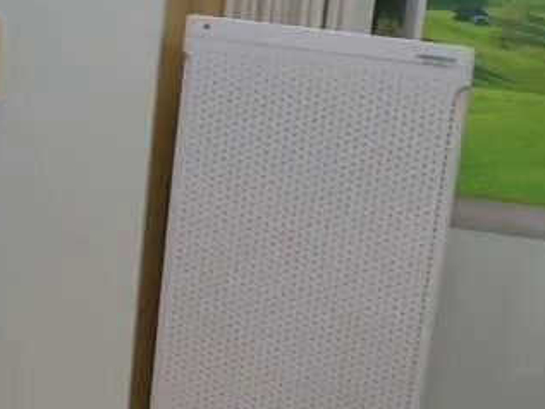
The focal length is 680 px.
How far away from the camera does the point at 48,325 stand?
1.492 m

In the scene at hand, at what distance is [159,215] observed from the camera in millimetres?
1459

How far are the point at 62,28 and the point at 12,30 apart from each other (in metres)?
0.107

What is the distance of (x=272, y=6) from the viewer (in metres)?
1.686

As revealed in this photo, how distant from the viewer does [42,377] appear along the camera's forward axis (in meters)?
1.503

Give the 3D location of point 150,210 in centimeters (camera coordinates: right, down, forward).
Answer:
(-24.5, 1.6, 143.5)

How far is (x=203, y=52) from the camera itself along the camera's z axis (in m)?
1.354

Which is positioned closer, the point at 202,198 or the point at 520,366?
the point at 202,198

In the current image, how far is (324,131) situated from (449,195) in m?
0.266

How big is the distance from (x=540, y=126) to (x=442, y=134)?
1.886ft

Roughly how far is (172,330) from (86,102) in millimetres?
491

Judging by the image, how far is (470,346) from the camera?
1.752 m

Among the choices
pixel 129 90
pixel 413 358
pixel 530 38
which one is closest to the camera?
pixel 413 358

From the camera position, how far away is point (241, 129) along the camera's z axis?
4.409 ft

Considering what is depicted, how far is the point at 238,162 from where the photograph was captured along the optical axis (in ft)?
4.425

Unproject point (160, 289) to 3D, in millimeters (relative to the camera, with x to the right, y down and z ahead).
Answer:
(-226, 177, 1423)

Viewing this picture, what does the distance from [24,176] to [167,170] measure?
0.292 m

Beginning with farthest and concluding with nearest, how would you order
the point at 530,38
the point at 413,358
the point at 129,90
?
the point at 530,38
the point at 129,90
the point at 413,358

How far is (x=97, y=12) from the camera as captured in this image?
143.0 centimetres

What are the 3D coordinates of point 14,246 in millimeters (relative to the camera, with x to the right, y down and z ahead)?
(-535, 93, 1502)

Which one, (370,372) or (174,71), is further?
(174,71)

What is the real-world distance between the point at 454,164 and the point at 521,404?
0.847 metres
